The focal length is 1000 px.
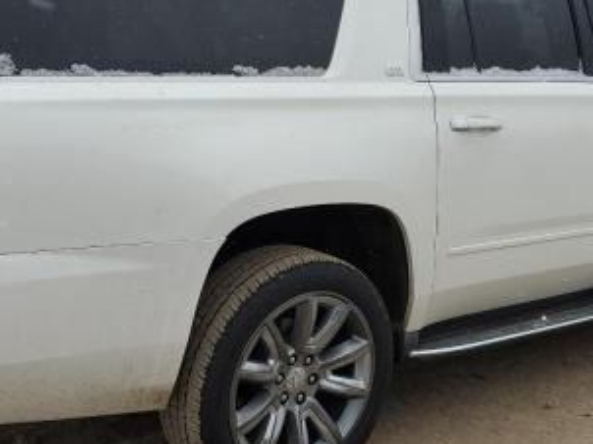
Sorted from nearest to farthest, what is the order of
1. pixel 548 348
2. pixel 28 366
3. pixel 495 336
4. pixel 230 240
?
pixel 28 366 → pixel 230 240 → pixel 495 336 → pixel 548 348

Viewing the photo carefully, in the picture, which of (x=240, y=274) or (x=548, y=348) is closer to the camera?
(x=240, y=274)

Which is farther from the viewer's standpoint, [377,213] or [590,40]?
[590,40]

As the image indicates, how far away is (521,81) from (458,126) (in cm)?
47

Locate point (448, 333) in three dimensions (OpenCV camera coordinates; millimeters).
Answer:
(564, 410, 3694)

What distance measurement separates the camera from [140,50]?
2.76 m

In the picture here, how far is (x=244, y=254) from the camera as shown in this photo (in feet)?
10.3

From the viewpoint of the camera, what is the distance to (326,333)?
3.20 m

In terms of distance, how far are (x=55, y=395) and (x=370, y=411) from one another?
3.64 feet

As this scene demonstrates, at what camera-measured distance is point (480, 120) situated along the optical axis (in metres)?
3.50

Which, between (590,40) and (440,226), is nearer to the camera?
(440,226)

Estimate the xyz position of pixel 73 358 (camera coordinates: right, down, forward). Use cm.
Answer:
(-59, 36, 268)

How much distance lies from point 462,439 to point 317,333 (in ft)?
2.88

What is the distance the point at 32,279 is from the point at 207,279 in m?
0.63

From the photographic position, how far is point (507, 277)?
148 inches

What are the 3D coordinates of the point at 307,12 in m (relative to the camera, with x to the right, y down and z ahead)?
(0.03, -0.66, 3.17)

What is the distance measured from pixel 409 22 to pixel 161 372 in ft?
4.79

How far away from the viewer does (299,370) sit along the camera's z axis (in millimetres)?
3177

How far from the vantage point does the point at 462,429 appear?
150 inches

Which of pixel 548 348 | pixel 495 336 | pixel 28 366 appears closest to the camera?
pixel 28 366

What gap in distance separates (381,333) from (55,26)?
4.75 feet

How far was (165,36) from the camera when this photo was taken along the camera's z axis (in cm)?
282

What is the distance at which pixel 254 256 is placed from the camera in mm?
3106
